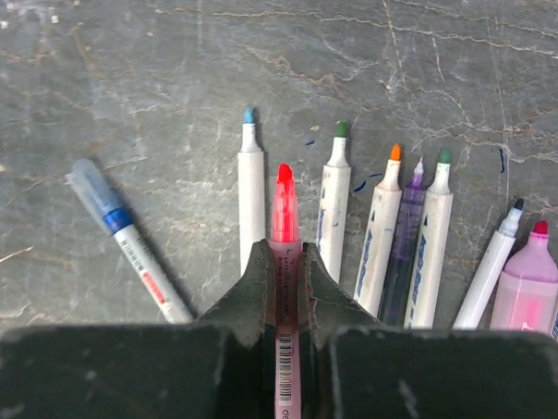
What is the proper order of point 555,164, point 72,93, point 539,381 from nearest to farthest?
point 539,381 → point 555,164 → point 72,93

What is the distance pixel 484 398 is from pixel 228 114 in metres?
0.18

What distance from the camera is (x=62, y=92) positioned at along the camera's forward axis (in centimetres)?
21.6

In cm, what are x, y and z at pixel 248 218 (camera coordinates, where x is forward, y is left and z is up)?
(20.2, 1.5, -0.5)

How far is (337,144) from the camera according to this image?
181 millimetres

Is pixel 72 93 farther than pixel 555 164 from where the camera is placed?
Yes

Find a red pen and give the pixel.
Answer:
(285,209)

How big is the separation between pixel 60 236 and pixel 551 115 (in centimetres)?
25.8

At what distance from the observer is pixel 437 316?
7.56 inches

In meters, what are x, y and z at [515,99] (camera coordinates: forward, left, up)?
(0.166, -0.102, 0.047)

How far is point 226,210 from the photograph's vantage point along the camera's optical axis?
0.21m

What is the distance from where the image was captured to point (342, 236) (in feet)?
0.62

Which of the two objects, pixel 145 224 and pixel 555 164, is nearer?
pixel 555 164

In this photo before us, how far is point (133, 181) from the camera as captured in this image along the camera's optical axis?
21.6cm

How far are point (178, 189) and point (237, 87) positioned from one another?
61mm

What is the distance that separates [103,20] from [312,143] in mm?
123

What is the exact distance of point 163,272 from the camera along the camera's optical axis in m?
0.22

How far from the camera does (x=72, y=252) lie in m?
0.23
